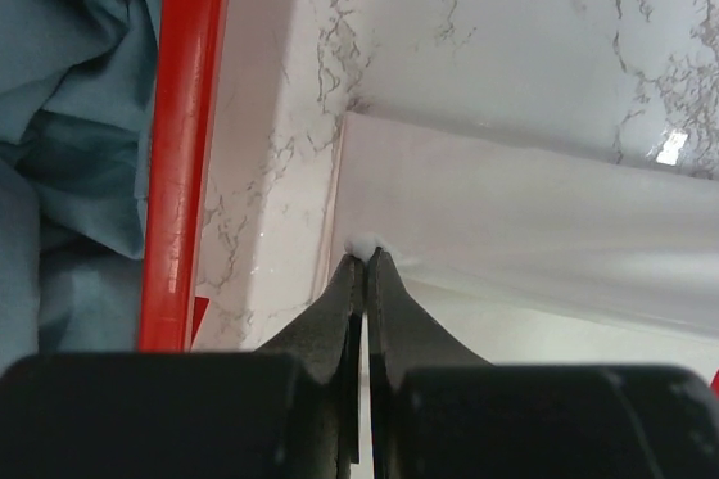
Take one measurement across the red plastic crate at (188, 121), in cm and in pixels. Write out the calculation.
Real size: about 1.4 cm
Edge pixels: (154, 118), (210, 123)
Size in the image = sqrt((210 - 154)^2 + (123 - 118)^2) = 56 px
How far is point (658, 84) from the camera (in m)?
0.214
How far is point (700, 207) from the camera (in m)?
0.234
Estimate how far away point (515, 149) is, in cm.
22.1
